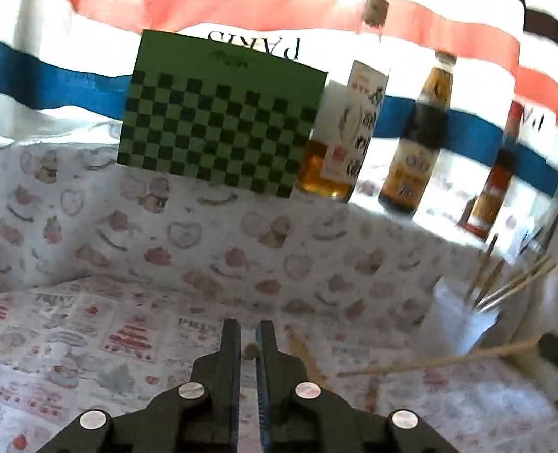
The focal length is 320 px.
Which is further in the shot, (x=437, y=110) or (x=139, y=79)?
(x=437, y=110)

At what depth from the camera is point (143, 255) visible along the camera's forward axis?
0.325 metres

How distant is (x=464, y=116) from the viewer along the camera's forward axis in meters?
0.362

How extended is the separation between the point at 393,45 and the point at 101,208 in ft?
1.322

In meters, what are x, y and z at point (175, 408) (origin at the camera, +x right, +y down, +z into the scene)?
(-0.023, 0.042, 0.061)

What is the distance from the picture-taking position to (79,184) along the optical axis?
0.938ft

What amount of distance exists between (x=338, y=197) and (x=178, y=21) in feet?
0.927

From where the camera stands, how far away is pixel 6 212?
27.6 centimetres

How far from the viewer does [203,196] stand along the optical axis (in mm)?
315

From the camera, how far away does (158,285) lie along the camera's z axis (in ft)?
1.134

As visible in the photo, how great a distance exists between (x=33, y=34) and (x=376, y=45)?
1.278 ft

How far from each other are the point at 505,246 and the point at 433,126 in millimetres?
296

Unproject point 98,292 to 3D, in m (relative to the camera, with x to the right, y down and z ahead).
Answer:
(-0.197, 0.071, 0.302)

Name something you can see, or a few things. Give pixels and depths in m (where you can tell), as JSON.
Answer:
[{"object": "cup", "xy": [464, 321], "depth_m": 0.316}, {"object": "wooden chopstick", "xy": [247, 350]}]

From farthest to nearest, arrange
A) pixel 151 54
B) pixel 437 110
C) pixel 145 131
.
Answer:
pixel 437 110, pixel 145 131, pixel 151 54

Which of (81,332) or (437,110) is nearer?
(81,332)

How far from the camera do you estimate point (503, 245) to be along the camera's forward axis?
0.492 m

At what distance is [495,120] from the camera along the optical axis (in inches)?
13.54
